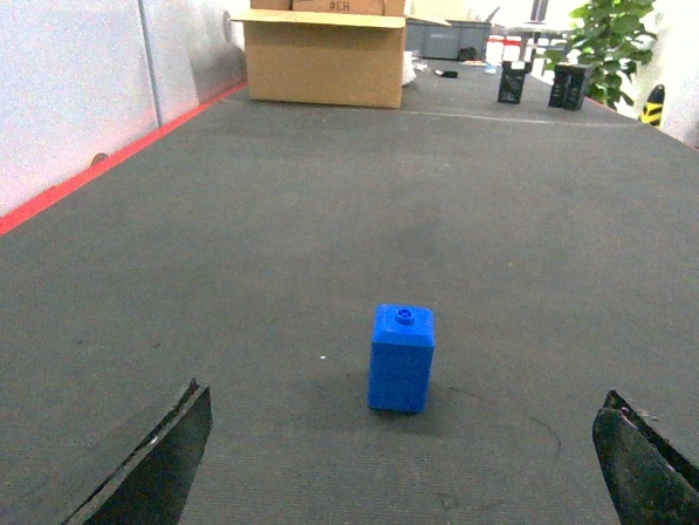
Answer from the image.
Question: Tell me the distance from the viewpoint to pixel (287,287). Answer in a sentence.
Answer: Seen from the camera, pixel (287,287) lies at a depth of 52.1 centimeters.

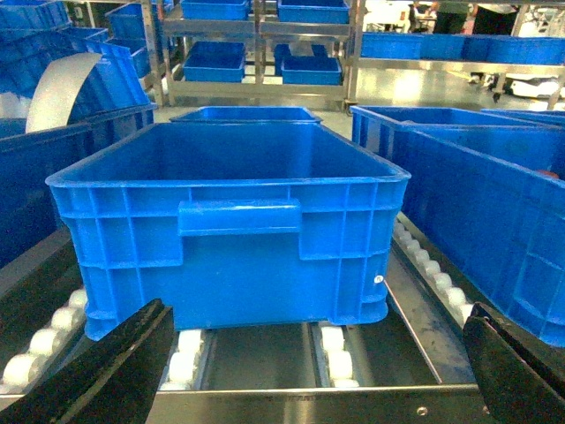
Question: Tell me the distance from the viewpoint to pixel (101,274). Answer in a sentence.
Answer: Seen from the camera, pixel (101,274) lies at a depth of 32.1 centimeters.

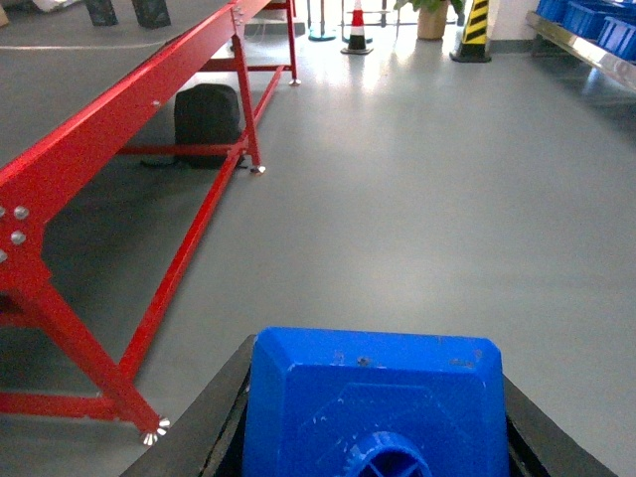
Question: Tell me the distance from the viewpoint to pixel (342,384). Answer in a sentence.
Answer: Seen from the camera, pixel (342,384) lies at a depth of 6.4 centimeters.

